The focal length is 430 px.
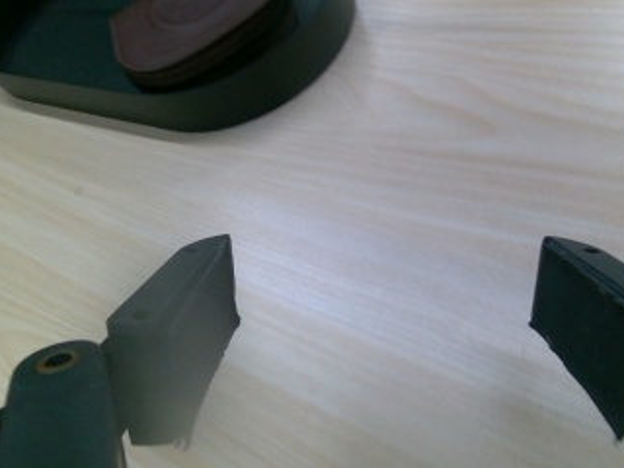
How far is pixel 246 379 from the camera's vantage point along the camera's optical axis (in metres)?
0.17

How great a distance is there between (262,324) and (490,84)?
0.15 meters

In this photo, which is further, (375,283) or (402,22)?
(402,22)

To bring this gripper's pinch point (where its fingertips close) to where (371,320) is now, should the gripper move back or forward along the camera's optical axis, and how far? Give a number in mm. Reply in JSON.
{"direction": "forward", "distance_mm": 49}

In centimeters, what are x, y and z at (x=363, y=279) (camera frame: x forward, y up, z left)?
(16.9, -1.8, -2.1)

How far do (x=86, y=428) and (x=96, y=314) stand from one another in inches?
6.61

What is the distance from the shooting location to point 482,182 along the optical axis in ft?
0.56

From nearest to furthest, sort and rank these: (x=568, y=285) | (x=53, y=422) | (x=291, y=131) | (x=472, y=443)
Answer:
1. (x=53, y=422)
2. (x=568, y=285)
3. (x=472, y=443)
4. (x=291, y=131)

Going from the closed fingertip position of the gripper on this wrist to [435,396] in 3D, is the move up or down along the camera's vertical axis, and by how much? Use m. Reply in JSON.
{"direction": "down", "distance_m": 0.049}

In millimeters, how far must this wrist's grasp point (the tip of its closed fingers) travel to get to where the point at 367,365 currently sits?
59

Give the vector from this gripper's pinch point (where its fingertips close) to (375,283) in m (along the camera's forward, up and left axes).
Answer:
(0.055, -0.013, -0.007)

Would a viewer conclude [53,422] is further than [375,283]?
No

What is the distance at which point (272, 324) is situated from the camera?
0.17m

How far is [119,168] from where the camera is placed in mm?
244

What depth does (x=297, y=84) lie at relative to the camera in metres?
0.22

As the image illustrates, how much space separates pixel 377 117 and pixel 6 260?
0.21 metres

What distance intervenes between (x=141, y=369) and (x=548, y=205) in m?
0.15

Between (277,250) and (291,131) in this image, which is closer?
(277,250)

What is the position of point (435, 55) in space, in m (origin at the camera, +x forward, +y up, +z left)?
(0.208, 0.090, -0.062)

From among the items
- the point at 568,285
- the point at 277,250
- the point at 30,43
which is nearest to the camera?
the point at 568,285

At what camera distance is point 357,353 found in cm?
15.7

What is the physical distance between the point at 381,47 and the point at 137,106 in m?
0.13

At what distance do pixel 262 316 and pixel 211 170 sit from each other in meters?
0.09

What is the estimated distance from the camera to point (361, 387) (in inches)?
5.95

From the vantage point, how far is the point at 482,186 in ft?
0.56

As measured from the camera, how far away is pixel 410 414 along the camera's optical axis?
0.466ft

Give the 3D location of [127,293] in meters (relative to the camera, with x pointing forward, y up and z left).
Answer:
(0.202, -0.027, 0.084)
